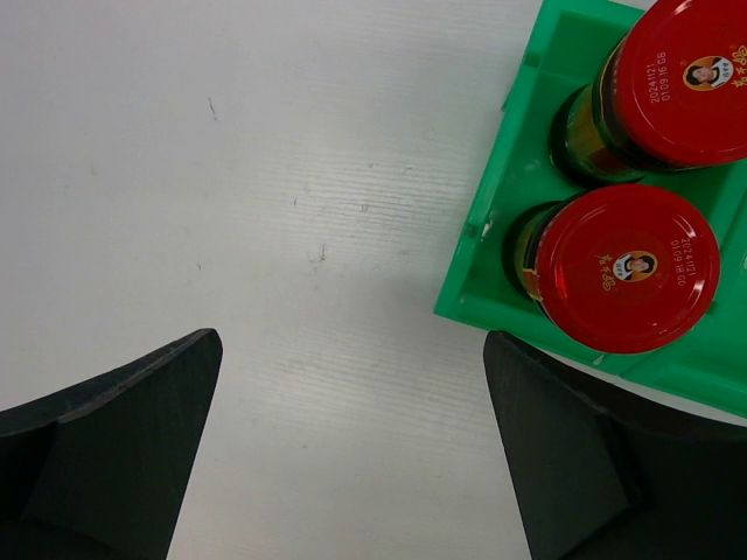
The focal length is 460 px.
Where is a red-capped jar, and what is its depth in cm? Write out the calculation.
Pixel: (619, 263)
Endpoints: (595, 190), (642, 351)
Span in pixels = sqrt((642 - 595)^2 + (351 - 190)^2) = 168 px
Actual span: about 6.5 cm
Depth = focal length * actual span / span in pixels = 460 * 6.5 / 168 = 17.8 cm
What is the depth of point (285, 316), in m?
0.339
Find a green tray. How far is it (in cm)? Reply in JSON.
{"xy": [702, 368], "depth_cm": 26.4}
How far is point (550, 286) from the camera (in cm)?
17.7
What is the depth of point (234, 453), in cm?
35.8
